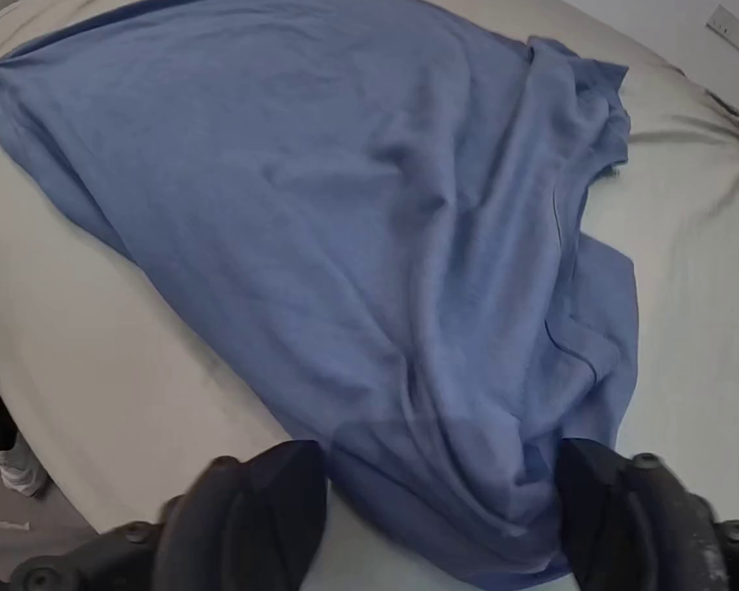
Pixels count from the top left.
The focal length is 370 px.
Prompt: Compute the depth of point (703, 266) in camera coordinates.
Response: Depth: 20.4 cm.

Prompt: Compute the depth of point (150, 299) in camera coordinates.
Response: Depth: 14.7 cm.

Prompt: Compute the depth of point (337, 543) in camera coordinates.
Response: Depth: 11.0 cm.

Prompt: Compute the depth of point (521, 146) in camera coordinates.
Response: Depth: 20.6 cm.

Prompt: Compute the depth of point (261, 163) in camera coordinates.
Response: Depth: 18.2 cm.

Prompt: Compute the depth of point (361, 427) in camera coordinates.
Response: Depth: 12.0 cm.

